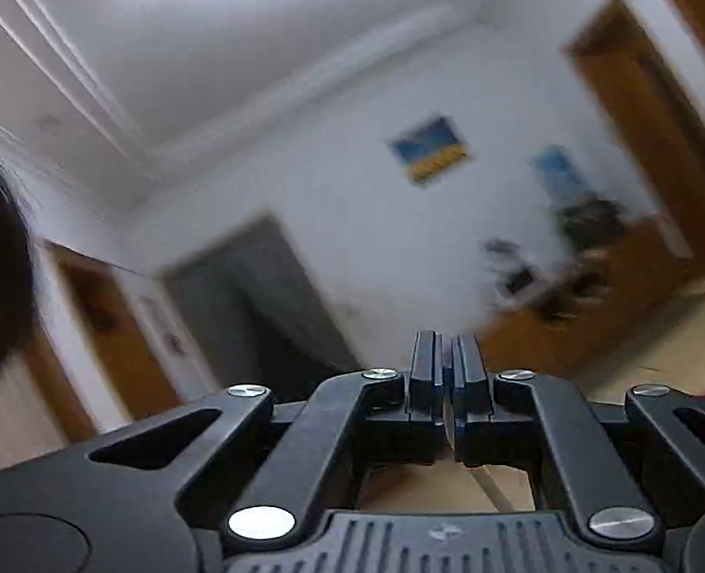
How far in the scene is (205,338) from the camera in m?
3.916

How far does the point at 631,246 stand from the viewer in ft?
12.020

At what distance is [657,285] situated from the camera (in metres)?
3.635

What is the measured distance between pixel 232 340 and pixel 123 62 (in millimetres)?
1819

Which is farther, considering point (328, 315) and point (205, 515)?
point (328, 315)

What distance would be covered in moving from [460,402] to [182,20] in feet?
10.512

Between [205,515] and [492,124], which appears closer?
[205,515]

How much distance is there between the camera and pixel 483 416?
9.4 cm

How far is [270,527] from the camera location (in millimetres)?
60

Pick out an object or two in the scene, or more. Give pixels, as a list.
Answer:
- thin pale strand (492, 486)

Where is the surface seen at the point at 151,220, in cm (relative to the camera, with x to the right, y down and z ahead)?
(-137.4, -41.2, 401.8)

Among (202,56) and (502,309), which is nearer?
(202,56)

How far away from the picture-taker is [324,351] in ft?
12.655

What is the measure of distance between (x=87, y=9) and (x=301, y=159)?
71.02 inches

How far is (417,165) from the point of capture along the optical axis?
12.911 ft

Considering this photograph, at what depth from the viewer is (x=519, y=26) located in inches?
154.02

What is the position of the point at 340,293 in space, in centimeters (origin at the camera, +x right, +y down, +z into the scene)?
(-7.6, 4.4, 388.6)

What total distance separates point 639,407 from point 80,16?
10.005ft
